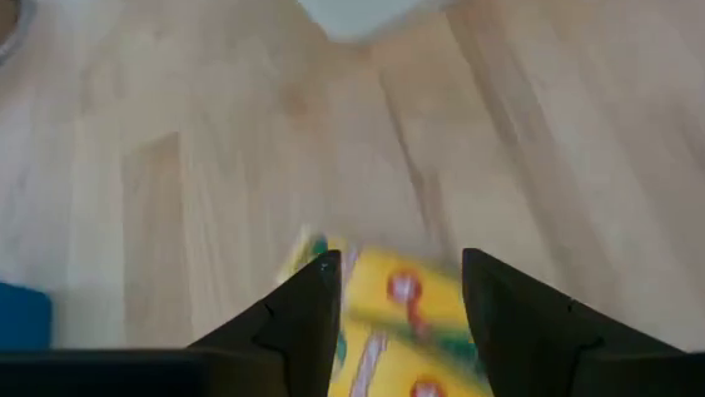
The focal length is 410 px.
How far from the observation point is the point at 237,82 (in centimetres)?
26.6

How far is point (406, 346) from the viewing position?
6.65 inches

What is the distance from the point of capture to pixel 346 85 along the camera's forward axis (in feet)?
0.77

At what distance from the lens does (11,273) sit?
0.29 meters

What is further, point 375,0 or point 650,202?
point 375,0

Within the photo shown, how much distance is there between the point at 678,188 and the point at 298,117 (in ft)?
0.62

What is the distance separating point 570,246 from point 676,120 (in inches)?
2.82

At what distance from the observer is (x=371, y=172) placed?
8.49 inches

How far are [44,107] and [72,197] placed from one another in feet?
0.33

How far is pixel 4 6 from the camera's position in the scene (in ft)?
1.24

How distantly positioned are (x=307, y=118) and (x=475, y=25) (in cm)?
10.7

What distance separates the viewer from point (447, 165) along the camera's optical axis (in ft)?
0.66

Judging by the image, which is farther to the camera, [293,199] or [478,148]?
[293,199]

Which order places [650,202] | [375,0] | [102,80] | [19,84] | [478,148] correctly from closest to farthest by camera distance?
[650,202], [478,148], [375,0], [102,80], [19,84]

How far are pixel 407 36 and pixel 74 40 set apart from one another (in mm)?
295

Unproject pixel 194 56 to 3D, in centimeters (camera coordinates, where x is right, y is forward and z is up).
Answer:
(-11.2, 28.7, 10.0)

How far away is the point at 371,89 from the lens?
22.9 centimetres

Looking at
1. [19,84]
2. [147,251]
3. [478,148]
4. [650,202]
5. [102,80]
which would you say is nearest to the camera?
[650,202]

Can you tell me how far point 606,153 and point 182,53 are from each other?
277 mm

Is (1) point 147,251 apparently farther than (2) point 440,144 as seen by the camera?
Yes

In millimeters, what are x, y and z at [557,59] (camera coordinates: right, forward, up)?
(102, 196, 69)

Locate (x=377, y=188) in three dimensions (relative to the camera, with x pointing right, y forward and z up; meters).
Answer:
(0.013, 0.212, 0.005)

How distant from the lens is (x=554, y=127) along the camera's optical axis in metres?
0.19
